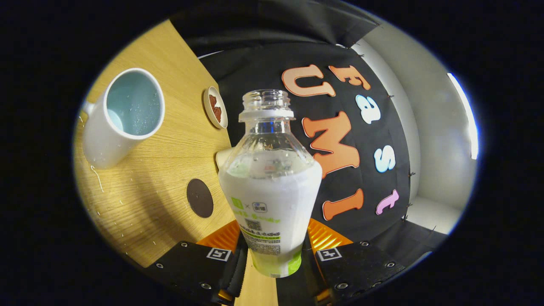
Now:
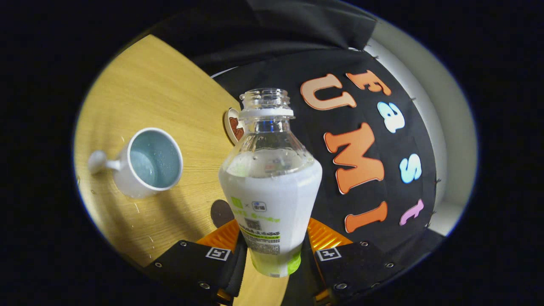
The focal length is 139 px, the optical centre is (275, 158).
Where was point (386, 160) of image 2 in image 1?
[362, 149]
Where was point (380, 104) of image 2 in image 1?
[358, 97]
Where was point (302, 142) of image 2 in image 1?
hidden
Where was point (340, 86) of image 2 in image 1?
[321, 76]
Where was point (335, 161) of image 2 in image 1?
[312, 146]
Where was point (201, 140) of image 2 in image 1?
[179, 112]
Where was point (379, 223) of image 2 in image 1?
[356, 211]
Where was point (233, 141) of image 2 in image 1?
[212, 120]
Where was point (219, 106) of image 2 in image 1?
[199, 84]
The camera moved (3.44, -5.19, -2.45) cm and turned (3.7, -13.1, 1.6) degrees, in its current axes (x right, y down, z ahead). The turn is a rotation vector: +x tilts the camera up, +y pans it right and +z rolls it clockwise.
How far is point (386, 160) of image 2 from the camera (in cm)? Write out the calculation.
Match in image 1: (362, 149)
Lens distortion: too large to triangulate
Estimated depth ~ 61.9 cm
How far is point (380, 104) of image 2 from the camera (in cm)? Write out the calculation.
Match in image 1: (358, 97)
Lens distortion: too large to triangulate
Estimated depth ~ 65.5 cm
